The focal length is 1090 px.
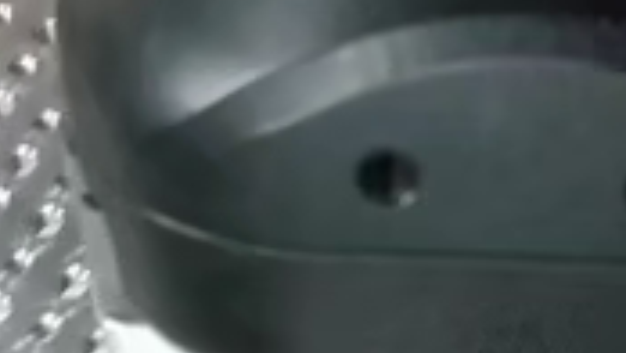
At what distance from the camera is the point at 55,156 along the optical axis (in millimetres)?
304

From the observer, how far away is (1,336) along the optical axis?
28.5cm

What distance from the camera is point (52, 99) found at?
310 millimetres

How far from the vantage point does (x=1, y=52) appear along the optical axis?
31.6 centimetres

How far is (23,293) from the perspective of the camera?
0.950ft

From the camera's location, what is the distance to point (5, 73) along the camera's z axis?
314 mm
